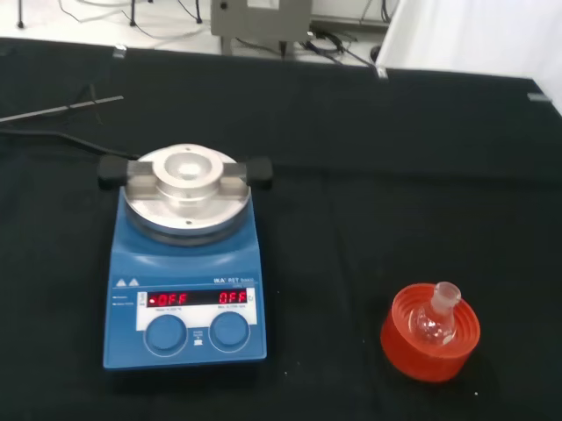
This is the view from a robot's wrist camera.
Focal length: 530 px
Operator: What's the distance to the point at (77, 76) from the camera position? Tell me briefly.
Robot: Close to 0.904 m.
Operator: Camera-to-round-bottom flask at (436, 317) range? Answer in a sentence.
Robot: I'd estimate 0.555 m.
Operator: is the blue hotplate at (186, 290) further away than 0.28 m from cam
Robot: Yes
